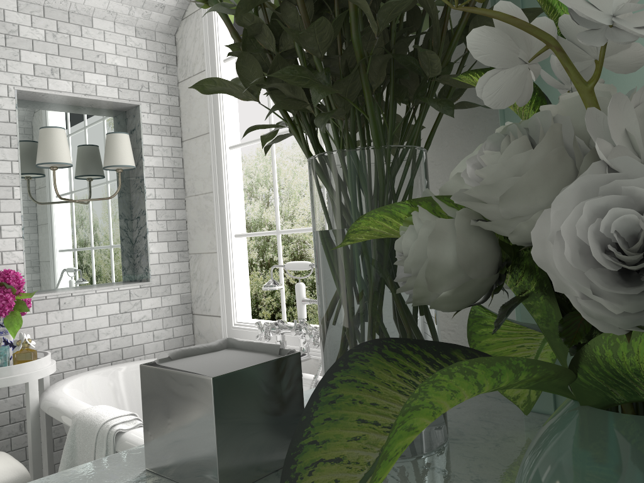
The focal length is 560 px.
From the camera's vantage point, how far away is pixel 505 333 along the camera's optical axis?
0.55 meters

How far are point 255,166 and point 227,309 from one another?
8.23m

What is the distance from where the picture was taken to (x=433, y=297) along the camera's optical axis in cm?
37

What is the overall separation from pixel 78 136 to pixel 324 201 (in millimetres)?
3166

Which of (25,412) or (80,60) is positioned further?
(80,60)

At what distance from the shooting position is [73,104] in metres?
3.30

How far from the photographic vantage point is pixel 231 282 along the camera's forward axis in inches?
128

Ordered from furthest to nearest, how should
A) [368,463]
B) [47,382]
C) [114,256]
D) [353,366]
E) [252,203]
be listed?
1. [252,203]
2. [114,256]
3. [47,382]
4. [353,366]
5. [368,463]

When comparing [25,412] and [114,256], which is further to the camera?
[114,256]

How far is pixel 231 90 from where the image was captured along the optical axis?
613 mm

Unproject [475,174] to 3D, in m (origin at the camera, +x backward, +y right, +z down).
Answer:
(-0.36, 0.10, -0.03)

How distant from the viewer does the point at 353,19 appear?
1.57ft

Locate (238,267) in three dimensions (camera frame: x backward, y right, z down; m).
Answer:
(-3.27, -0.49, 0.29)

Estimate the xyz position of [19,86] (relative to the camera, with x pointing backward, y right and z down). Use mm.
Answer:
(-2959, -1608, -699)

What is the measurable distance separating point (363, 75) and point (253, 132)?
11.0m

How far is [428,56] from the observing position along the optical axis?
1.69ft

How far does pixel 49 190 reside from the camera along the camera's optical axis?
320 cm

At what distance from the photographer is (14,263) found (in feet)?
9.45

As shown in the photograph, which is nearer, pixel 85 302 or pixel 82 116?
pixel 85 302

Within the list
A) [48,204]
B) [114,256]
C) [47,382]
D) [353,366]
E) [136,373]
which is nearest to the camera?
[353,366]

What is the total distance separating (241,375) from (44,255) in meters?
3.04

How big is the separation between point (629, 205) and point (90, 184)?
11.4ft

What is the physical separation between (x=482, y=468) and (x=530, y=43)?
378 millimetres
